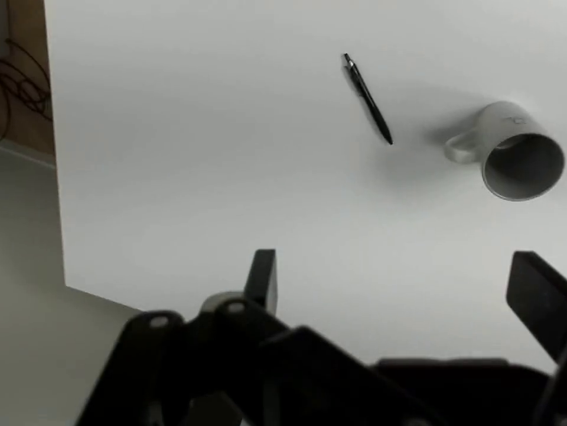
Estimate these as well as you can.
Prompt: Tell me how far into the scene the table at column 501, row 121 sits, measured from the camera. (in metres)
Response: about 0.484 m

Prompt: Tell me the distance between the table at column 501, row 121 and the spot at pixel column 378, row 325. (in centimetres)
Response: about 45.4 cm

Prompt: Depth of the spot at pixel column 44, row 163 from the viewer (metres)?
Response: about 1.839 m

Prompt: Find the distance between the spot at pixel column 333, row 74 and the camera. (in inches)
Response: about 23.1 in

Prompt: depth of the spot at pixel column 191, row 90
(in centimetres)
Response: about 64.8 cm

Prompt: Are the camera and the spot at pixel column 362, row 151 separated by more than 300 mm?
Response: yes

